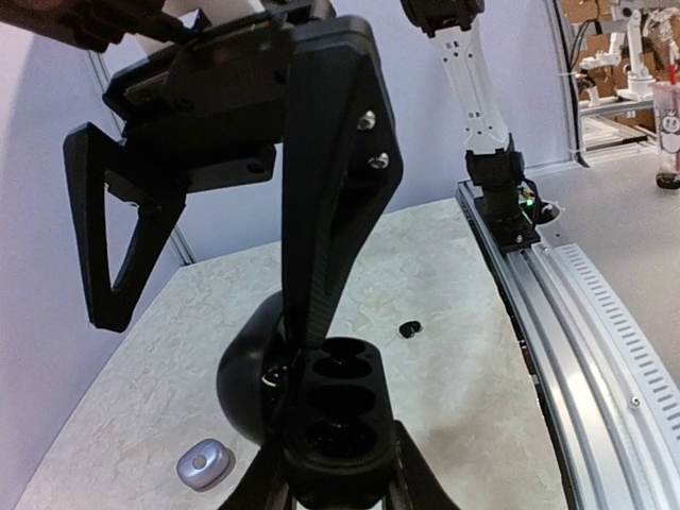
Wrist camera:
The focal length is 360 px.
**Question:** How far from the camera would you say the lid @ (250, 384) is, in mm?
**Answer:** 80

**Question:** I want the one farther from the camera, pixel (598, 328) or the wells @ (342, 404).
**Answer:** pixel (598, 328)

**Question:** Need the farther of pixel (539, 457) and pixel (240, 260) from the camera.
**Answer:** pixel (240, 260)

**Question:** Depth estimate for pixel (155, 88), please. Use mm.
**Answer:** 118

